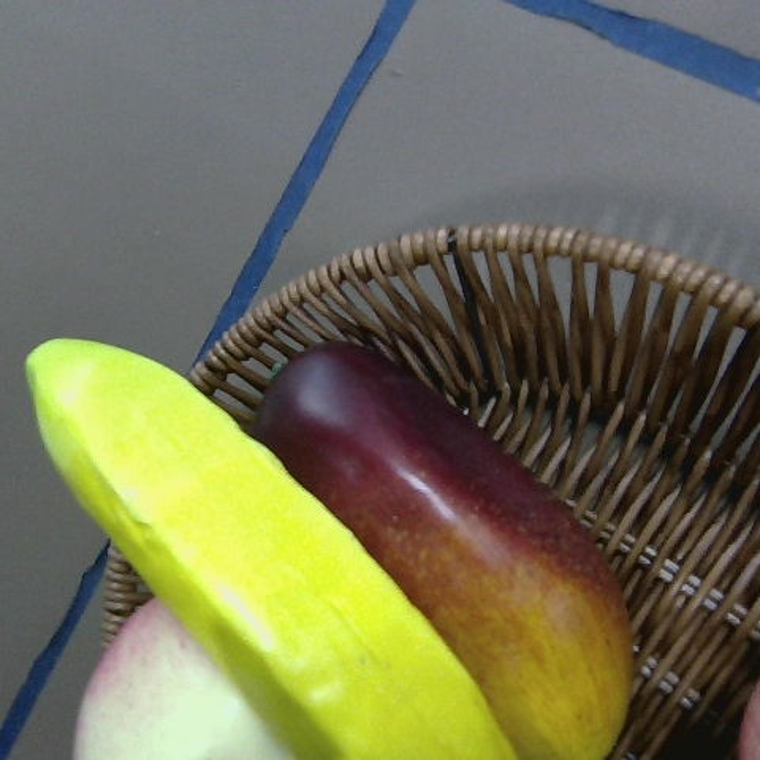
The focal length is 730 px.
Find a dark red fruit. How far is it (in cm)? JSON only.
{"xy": [463, 524], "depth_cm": 15.9}
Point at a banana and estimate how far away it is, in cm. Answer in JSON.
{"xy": [273, 588], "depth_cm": 13.6}
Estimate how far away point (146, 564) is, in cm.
14.6
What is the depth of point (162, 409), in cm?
15.6
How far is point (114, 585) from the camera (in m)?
0.23
